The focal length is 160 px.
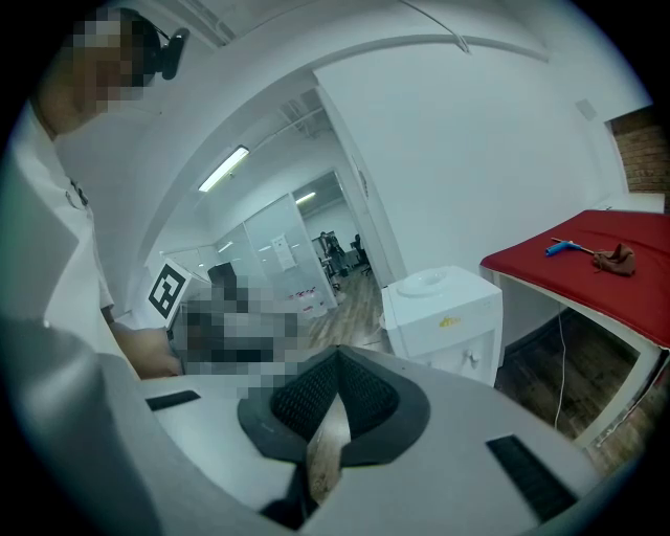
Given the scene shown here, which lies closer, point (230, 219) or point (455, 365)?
point (455, 365)

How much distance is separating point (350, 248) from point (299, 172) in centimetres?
191.8

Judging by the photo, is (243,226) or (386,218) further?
(243,226)

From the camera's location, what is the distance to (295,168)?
96.42 inches

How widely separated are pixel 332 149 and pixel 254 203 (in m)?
1.718

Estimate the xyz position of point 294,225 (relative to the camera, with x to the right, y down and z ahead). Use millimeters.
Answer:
(-735, -739, 2697)

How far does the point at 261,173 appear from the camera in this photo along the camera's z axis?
2.521 m

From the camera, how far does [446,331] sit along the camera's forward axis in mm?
303

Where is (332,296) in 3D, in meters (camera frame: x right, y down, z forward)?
(-0.072, 0.549, 2.906)

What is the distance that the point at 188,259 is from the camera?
270.4 cm

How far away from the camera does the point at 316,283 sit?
286.4 cm

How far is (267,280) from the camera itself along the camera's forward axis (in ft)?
9.896

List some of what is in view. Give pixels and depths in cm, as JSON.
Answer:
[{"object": "tap", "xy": [468, 356], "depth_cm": 32.6}]

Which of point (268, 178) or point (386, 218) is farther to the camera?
point (268, 178)

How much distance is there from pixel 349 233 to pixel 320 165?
1525mm

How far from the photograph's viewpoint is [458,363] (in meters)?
0.343

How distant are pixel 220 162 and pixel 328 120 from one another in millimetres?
1899

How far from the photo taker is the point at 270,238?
2.819 m
